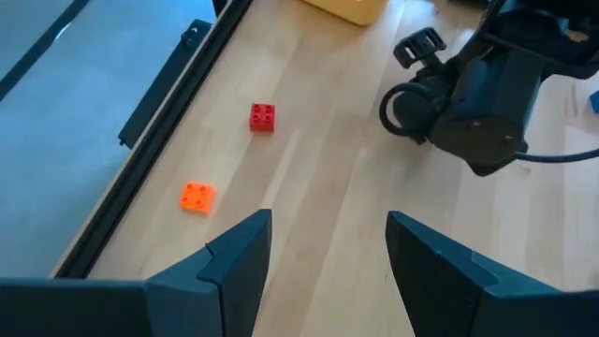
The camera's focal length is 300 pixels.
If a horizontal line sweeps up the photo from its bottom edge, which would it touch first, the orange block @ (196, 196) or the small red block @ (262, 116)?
the orange block
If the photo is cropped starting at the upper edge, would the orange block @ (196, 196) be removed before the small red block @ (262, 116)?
no
